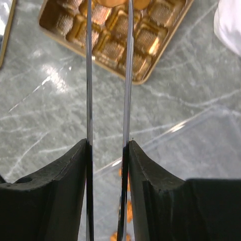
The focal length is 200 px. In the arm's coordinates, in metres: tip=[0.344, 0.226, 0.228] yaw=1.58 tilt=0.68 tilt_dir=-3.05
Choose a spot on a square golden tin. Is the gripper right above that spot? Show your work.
Square golden tin: pixel (143, 67)
Spot straight below the gripper: (120, 106)
Error right in the image ≈ 0.038 m
Error up in the image ≈ 0.066 m
Image right, in the arm's axes = (cos(yaw), sin(yaw)) = (cos(1.58), sin(1.58)) = (-0.009, 1.000)
Image up, in the arm's axes = (-sin(yaw), cos(yaw)) = (-1.000, -0.009)
Move = error right × image right + error up × image up = 0.038 × (-0.009, 1.000) + 0.066 × (-1.000, -0.009) = (-0.066, 0.037) m
New position = tip + move = (0.344, 0.226) + (-0.066, 0.037) = (0.278, 0.263) m
Length of the move = √((-0.066)² + 0.037²) = 0.076 m
Lined up (within 0.02 m)? 0.076 ≥ 0.02, so no
